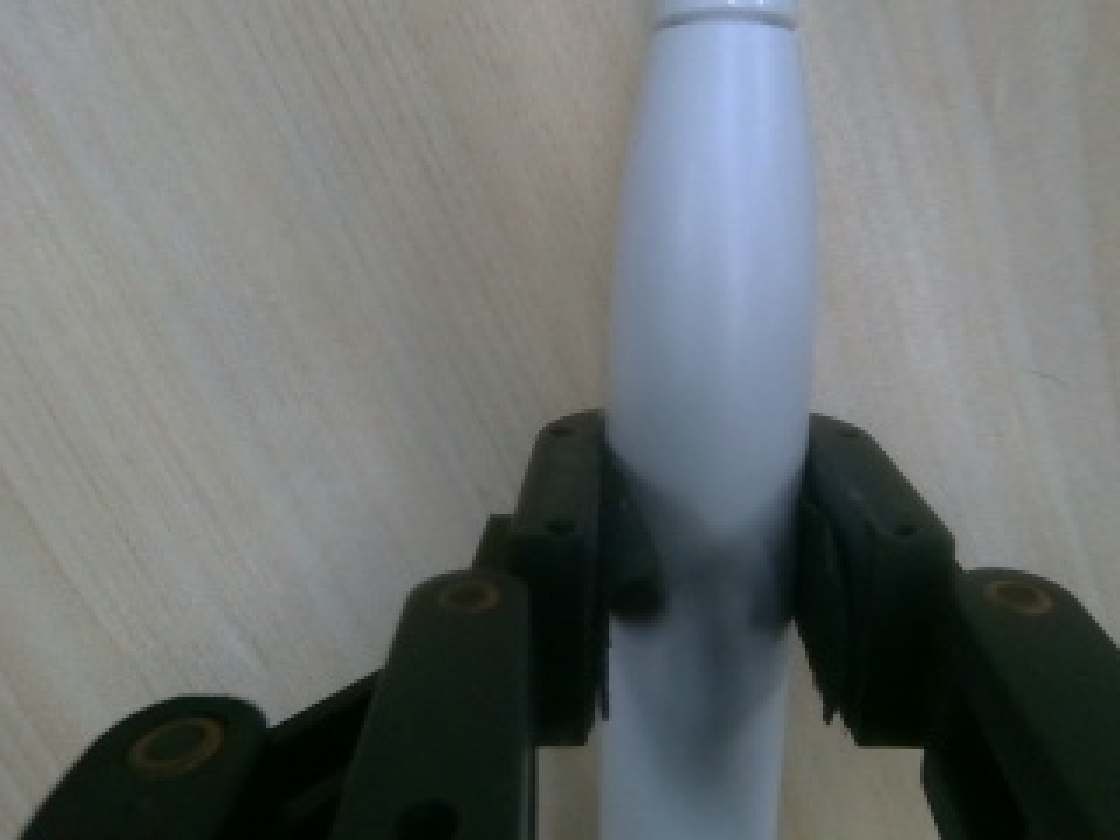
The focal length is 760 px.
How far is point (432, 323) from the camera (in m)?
0.116
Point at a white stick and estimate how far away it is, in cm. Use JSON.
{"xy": [715, 260], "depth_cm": 7.6}
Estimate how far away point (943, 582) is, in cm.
6.7
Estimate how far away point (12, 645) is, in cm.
12.9
